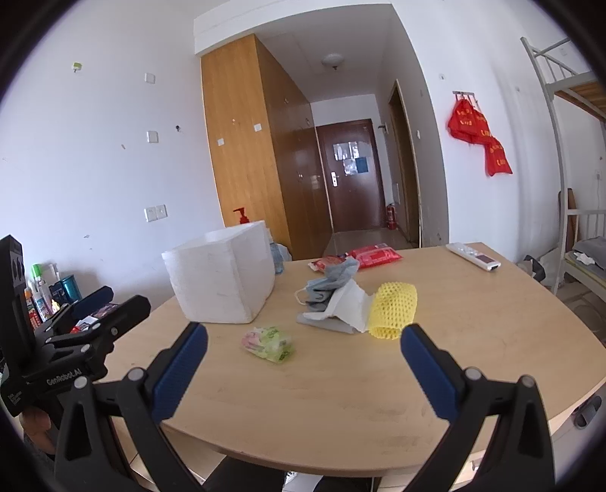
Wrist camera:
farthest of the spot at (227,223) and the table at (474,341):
the spot at (227,223)
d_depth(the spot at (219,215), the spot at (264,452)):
174 cm
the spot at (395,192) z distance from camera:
352 cm
